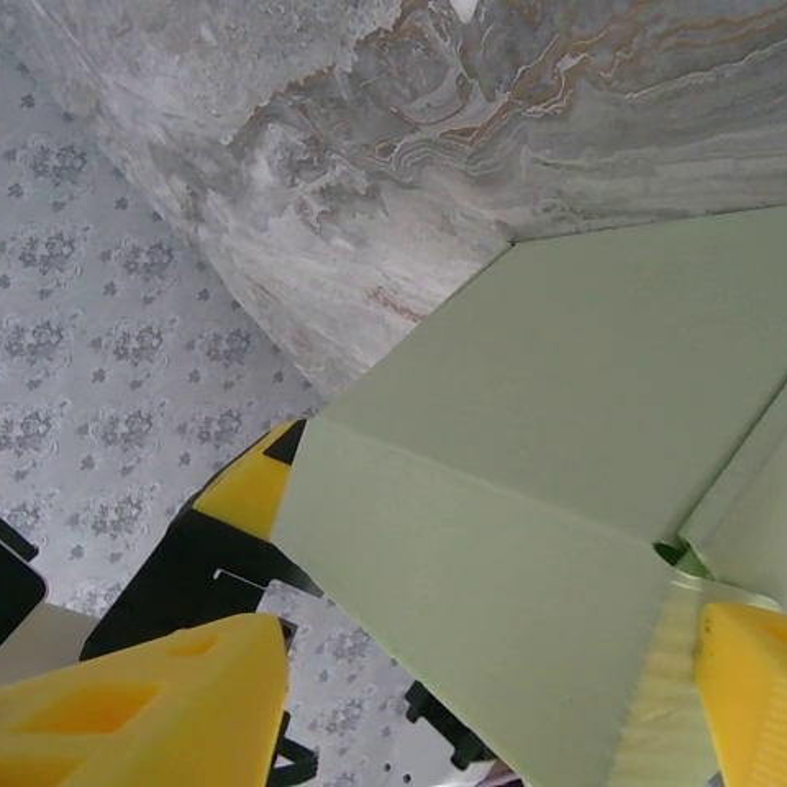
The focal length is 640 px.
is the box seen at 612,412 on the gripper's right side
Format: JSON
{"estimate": true}
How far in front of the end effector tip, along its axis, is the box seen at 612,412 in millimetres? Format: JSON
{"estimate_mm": 45}
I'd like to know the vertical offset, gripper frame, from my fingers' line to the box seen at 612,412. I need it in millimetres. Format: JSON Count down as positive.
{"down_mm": -14}
